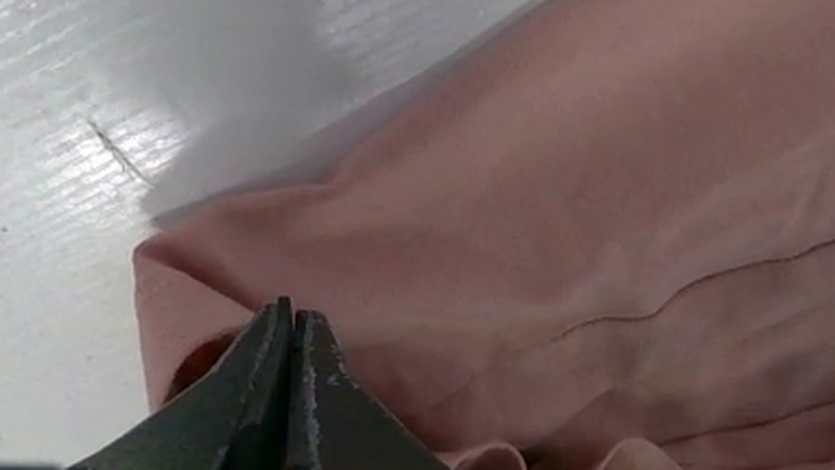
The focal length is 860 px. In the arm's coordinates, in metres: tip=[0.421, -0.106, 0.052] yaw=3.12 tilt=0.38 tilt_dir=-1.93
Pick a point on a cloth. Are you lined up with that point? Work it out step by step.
Cloth: at (696, 239)
Where the gripper would land: (280, 234)
Gap right in the picture ≈ 0.088 m
Gap up in the picture ≈ -0.002 m
Picture right, in the arm's axes = (cos(yaw), sin(yaw)) = (cos(3.12), sin(3.12)) = (-1.000, 0.022)
Picture up, in the arm's axes = (-sin(yaw), cos(yaw)) = (-0.022, -1.000)
Move = gap right · picture right + gap up · picture up = 0.088 · (-1.000, 0.022) + (-0.002) · (-0.022, -1.000) = (-0.088, 0.004) m
Target = tip + move = (0.421, -0.106) + (-0.088, 0.004) = (0.333, -0.102) m
Length of the move = √((-0.088)² + 0.004²) = 0.088 m
Lined up (within 0.02 m)? 0.088 ≥ 0.02, so no
